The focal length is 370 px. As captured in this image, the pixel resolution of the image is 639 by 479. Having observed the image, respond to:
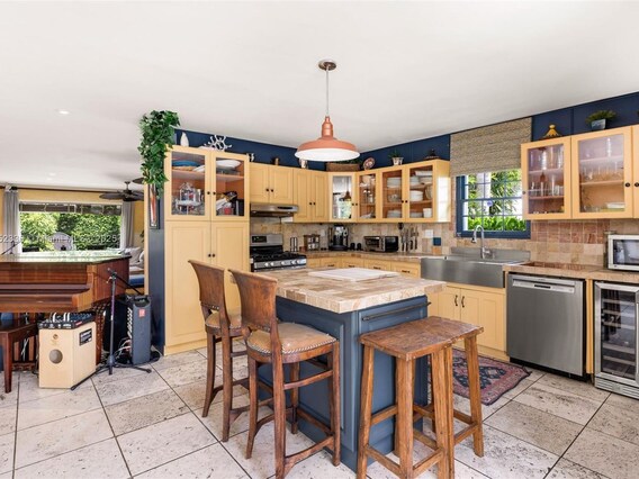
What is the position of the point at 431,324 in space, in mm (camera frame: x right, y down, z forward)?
(629, 476, 2038)

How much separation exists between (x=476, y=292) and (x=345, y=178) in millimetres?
2595

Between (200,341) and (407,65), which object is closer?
(407,65)

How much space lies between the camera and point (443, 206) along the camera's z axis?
457 cm

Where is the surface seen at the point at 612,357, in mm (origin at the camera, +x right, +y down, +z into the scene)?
(2351, 942, 2864)

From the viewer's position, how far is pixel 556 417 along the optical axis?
246cm

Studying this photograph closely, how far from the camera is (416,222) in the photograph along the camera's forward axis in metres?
4.77

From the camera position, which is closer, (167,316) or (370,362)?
(370,362)

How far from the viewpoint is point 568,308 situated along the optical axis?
9.88 feet

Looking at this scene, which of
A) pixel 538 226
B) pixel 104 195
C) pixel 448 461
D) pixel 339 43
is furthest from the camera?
pixel 104 195

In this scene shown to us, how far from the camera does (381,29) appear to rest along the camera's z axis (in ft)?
7.30

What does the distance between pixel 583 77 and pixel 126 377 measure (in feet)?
15.0

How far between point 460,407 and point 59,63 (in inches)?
152

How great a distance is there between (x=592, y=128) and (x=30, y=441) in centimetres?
494

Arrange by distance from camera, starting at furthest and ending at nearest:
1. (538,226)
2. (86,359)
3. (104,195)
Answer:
(104,195)
(538,226)
(86,359)

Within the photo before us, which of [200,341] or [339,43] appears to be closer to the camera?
[339,43]

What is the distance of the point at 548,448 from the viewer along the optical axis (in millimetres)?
2129

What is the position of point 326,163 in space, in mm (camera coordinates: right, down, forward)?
(118, -1148, 5574)

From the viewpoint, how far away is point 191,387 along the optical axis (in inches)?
121

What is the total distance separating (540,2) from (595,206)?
214 centimetres

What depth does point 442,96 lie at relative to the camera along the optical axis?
130 inches

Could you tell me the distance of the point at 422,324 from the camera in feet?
6.69

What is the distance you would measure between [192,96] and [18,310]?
2350 mm
